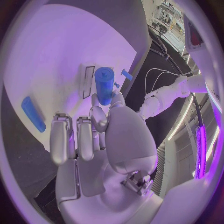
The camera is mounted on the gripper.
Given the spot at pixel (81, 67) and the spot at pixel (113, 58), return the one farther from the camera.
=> The spot at pixel (113, 58).
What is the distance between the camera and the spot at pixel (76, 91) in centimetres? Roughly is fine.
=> About 11 cm.
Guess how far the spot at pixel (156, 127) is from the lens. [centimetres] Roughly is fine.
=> About 86 cm.
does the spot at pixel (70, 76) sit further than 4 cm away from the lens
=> Yes.
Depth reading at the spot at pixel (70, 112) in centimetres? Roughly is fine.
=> About 13 cm.
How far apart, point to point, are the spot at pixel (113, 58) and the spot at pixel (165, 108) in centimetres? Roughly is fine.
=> About 35 cm.
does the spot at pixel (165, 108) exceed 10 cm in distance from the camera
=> Yes.
